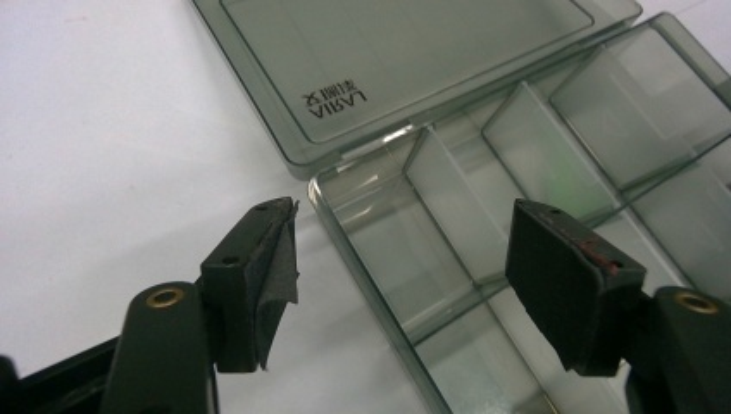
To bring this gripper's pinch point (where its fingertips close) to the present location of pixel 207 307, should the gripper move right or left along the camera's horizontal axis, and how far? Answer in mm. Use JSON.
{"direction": "left", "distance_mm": 39}

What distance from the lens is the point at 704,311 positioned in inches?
2.42

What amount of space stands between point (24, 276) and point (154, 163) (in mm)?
64

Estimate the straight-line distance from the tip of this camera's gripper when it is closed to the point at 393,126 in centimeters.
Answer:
4.7

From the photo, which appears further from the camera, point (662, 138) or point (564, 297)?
point (662, 138)

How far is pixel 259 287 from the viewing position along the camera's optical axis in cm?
7.3

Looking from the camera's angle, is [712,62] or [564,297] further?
[712,62]

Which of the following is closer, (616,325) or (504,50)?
(616,325)

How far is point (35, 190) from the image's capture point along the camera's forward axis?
15.4 cm

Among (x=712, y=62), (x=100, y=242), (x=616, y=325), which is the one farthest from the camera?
(x=712, y=62)

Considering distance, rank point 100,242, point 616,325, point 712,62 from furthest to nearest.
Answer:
point 712,62 > point 100,242 > point 616,325

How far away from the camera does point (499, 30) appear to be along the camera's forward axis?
217mm

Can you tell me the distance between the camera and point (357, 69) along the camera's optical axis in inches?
7.60

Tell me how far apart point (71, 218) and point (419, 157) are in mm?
146

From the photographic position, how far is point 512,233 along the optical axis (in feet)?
0.307

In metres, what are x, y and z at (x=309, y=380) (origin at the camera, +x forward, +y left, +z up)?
(0.146, 0.022, -0.068)

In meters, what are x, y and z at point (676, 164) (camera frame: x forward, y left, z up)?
(0.162, -0.135, 0.019)

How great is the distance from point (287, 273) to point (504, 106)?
0.421ft

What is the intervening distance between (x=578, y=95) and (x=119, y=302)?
0.749 feet

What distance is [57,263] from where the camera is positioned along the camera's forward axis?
147mm

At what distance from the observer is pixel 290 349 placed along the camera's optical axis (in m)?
0.148

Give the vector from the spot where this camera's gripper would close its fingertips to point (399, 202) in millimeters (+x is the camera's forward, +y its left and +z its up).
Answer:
(60, -6, 10)

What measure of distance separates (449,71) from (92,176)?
7.02 inches

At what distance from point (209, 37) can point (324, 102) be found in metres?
0.080

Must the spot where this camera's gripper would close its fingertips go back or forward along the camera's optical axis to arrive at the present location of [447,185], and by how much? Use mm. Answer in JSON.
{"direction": "forward", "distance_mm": 35}

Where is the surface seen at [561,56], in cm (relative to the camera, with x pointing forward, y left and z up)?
(16.4, -8.6, 6.7)

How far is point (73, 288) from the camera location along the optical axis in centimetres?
14.5
